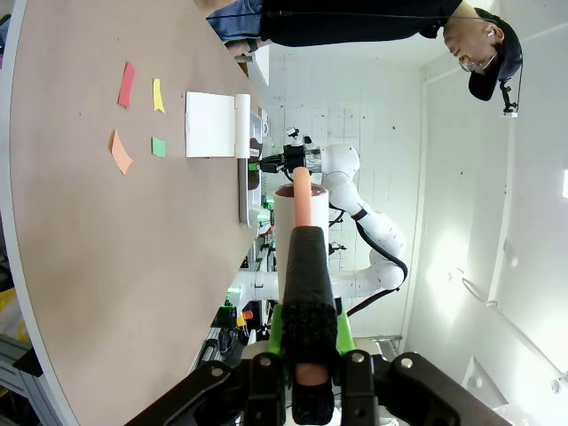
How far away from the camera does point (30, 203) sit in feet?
0.546

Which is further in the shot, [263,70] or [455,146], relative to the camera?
[455,146]

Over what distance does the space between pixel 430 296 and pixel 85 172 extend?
12.757 ft

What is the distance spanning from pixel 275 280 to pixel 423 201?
10.462ft

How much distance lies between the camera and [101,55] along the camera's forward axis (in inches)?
8.99

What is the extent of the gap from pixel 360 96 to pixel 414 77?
30.82 inches

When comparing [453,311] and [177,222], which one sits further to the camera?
[453,311]

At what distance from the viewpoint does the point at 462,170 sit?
109.19 inches

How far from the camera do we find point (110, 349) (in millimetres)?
258

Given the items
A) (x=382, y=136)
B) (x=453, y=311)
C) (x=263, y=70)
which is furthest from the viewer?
(x=382, y=136)

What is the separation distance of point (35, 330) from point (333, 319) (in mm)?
202

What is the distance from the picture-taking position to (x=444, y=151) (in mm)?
3190

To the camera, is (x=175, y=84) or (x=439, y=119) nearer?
(x=175, y=84)

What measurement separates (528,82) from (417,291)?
2.946 m

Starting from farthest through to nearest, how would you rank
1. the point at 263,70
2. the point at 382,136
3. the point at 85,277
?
the point at 382,136 → the point at 263,70 → the point at 85,277

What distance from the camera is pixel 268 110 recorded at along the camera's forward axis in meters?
3.880

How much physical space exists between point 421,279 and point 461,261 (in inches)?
41.75

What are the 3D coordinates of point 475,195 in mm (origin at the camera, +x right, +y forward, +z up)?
(1737, 2566, 202)

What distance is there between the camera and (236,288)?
1.188m

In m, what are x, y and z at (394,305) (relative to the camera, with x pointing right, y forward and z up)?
(1.531, 4.169, -1.213)

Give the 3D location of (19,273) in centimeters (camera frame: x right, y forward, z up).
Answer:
(-17.2, 15.7, -3.6)

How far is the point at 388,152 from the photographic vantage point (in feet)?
12.678

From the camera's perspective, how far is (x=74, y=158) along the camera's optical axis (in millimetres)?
213
